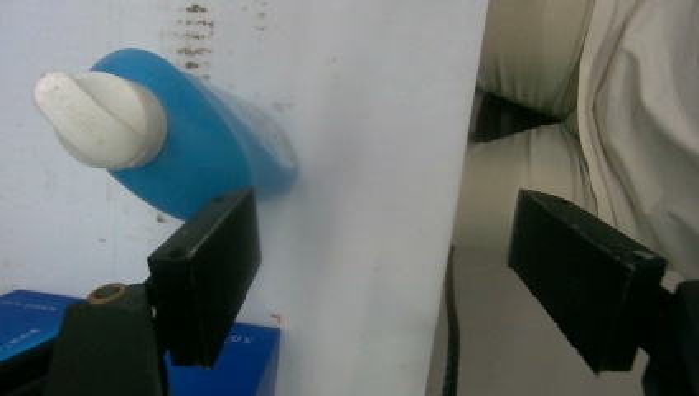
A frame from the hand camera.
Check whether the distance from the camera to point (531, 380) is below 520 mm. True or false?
false

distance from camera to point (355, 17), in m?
0.294 m

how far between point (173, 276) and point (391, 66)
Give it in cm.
27.0 cm

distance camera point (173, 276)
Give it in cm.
6.9 cm

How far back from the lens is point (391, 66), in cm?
29.9 cm

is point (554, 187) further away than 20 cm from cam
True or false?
true

